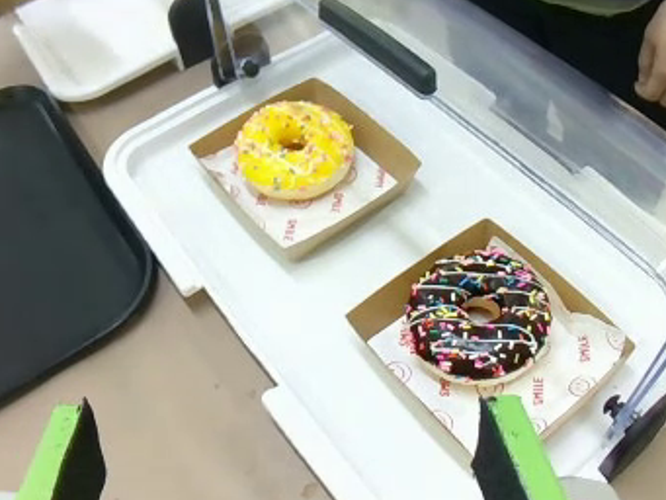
Q1. What distance is the point at [86, 247] from the camera at (inches)? Leave out the unit.
A1. 22.9

Q2. Distance of the point at [124, 440] from the lens (inches)? Leave out the unit.
A2. 19.2

Q3. is the camera less than 10 inches away from the point at [264, 32]
Reply YES or NO.
A3. NO

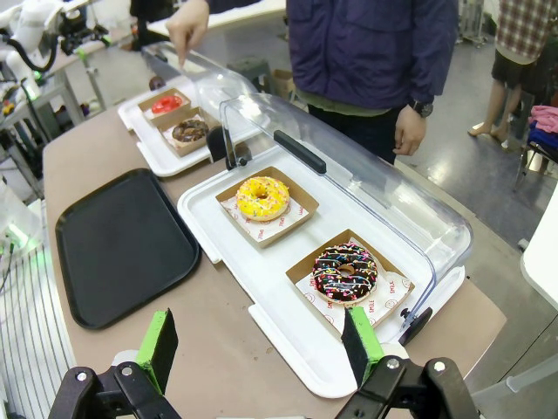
Q4. What distance is the point at [136, 333] from the camera at (inches)? Leave out the unit.
A4. 18.5

Q5. Distance of the point at [131, 233] from the lens (inches)? Leave out the unit.
A5. 23.9

Q6. is the camera less than 50 inches away from the point at [467, 128]
Reply YES or NO.
A6. NO

